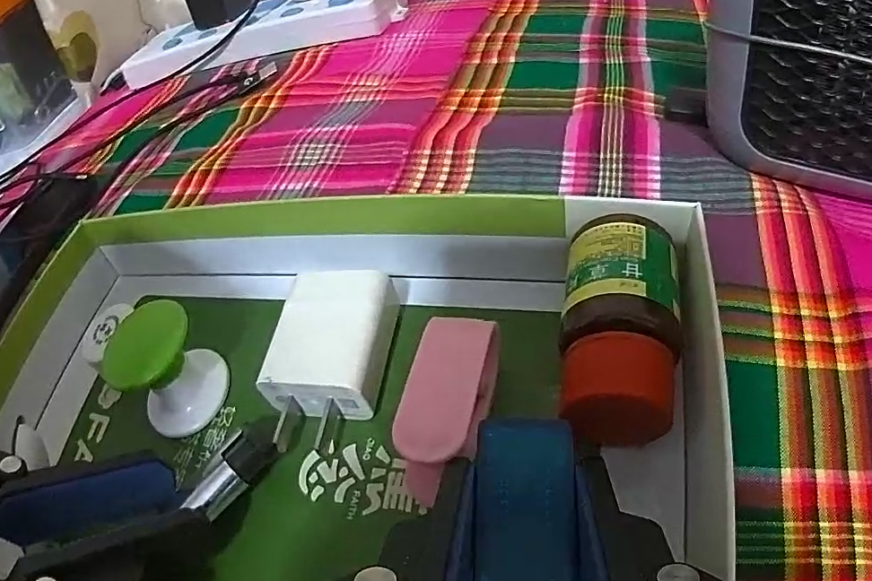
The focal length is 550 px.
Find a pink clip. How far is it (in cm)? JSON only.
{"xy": [449, 386], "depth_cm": 12.7}
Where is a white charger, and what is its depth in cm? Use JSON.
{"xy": [325, 359], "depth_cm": 14.0}
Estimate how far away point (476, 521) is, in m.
0.110
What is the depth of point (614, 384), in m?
0.120
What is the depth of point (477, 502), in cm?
11.2
